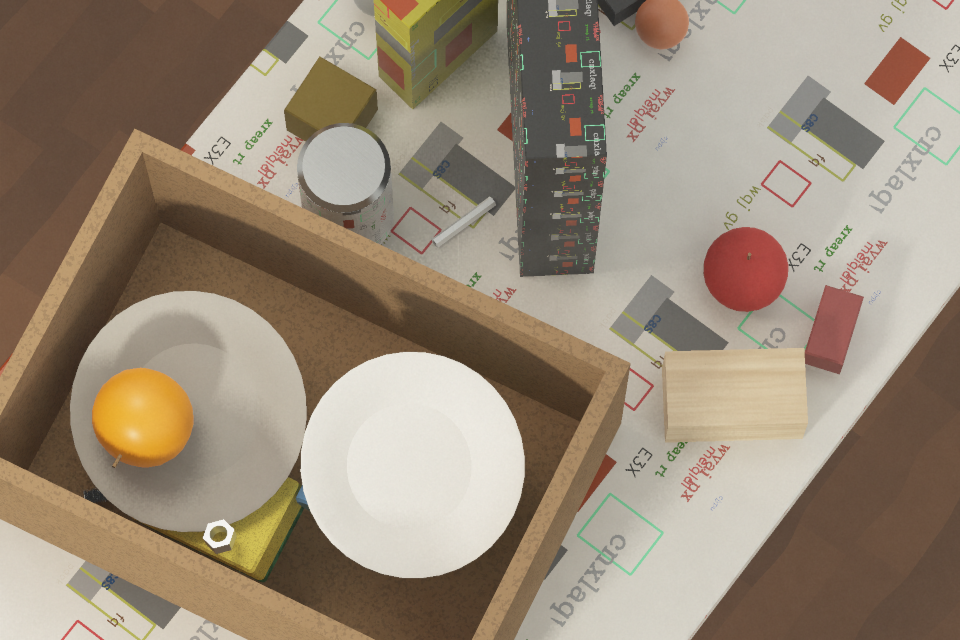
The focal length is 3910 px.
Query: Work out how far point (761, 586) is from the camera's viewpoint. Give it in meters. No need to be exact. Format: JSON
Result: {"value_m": 3.5}
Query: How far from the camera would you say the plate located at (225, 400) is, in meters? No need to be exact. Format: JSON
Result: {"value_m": 2.7}
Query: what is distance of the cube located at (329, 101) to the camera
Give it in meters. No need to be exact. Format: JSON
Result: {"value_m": 2.8}
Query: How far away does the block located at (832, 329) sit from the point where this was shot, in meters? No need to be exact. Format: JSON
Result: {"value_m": 2.8}
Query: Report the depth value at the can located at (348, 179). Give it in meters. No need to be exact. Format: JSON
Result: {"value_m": 2.7}
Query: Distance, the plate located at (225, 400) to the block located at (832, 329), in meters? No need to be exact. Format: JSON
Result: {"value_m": 0.4}
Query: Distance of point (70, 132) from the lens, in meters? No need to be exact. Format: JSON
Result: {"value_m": 3.6}
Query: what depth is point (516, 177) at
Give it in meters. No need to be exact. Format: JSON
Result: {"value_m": 2.8}
